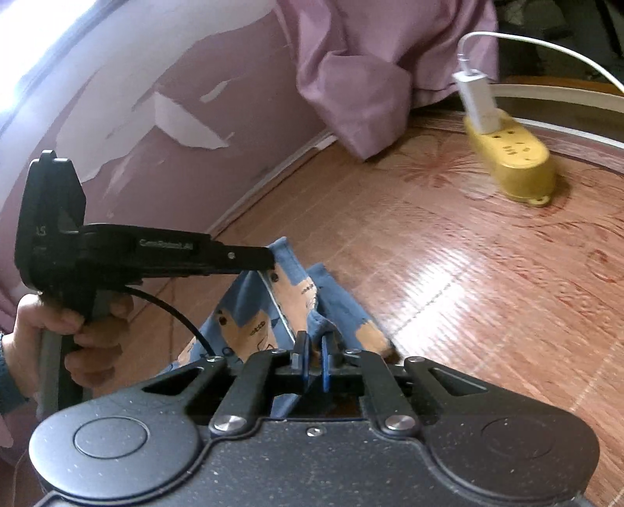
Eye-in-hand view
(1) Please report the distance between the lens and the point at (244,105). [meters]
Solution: 0.515 m
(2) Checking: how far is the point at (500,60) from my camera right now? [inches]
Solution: 10.4 in
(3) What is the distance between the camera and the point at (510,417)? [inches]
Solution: 2.0 in
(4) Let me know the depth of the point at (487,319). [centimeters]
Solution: 16.9 cm
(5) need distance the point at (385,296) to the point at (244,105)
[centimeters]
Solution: 49.5 cm
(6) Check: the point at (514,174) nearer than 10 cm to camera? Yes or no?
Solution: no
